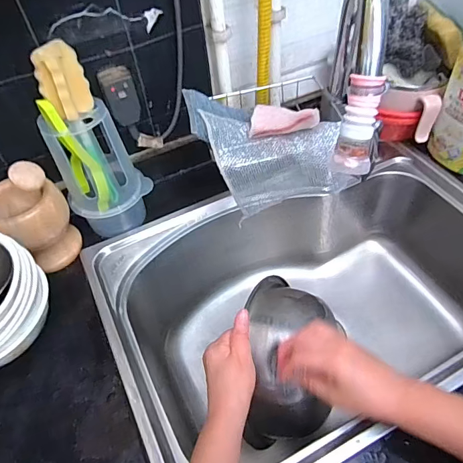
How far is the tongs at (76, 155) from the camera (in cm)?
52.2
